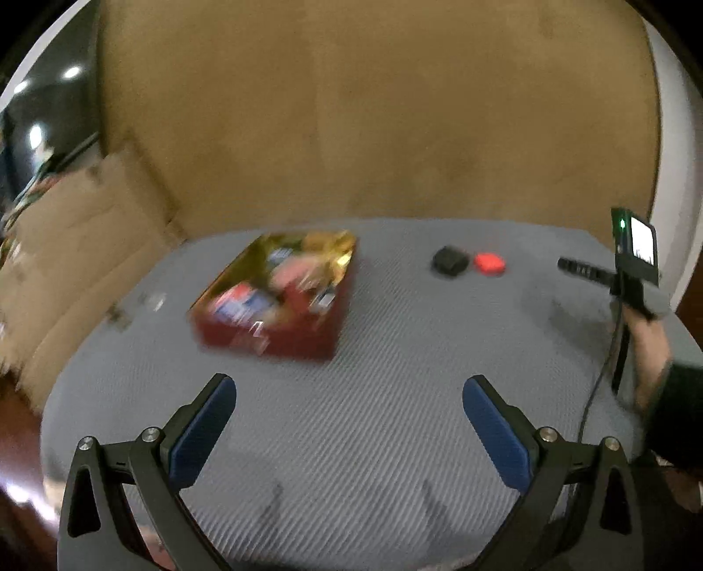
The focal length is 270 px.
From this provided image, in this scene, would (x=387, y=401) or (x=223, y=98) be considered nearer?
(x=387, y=401)

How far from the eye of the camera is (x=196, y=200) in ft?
1.86

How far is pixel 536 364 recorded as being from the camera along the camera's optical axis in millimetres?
255

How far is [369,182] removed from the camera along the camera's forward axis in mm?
568

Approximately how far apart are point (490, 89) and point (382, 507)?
0.73 meters

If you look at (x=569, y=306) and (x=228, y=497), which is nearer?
(x=228, y=497)

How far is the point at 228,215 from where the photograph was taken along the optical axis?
23.66 inches

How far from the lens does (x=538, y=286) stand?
37.1 centimetres

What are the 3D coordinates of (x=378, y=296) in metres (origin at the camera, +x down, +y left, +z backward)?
(-0.003, -0.036, -0.374)

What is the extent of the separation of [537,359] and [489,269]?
180mm

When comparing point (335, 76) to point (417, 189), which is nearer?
point (335, 76)

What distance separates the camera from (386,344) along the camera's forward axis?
30.1cm

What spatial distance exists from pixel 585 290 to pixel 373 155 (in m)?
0.51

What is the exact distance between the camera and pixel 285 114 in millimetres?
462

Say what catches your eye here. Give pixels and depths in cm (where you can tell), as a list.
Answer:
- red box [280, 303]
- tan wall [373, 110]: 46.3 cm
- small black block [448, 260]: 39.3 cm
- red block [488, 264]: 39.7 cm
- grey mat [351, 439]: 21.2 cm
- cable [602, 374]

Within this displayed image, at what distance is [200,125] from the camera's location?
1.480ft

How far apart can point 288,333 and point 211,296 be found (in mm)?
143

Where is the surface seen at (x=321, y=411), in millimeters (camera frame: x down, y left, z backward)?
(105, 28, -237)
